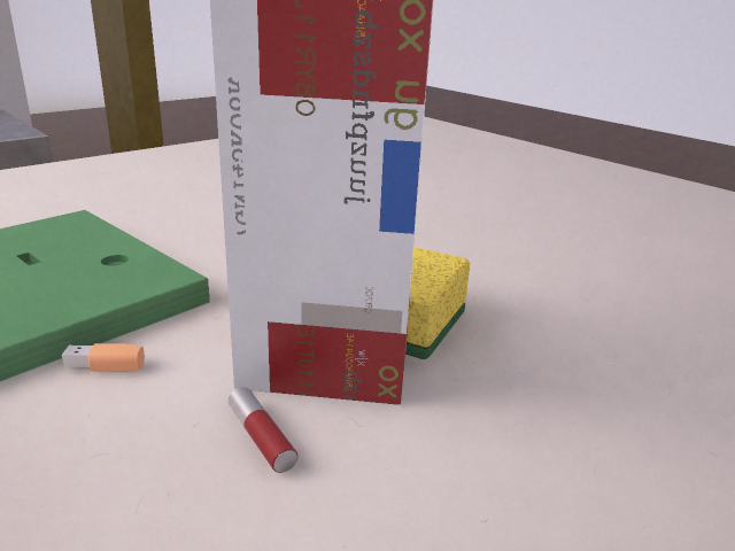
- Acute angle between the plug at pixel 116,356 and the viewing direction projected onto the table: 87 degrees
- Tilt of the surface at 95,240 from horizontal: 0 degrees
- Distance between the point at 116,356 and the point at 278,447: 97 mm
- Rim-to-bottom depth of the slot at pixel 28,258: 5 mm
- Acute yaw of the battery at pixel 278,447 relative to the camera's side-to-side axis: 58 degrees
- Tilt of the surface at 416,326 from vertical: 0 degrees
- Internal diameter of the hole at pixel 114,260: 15 mm
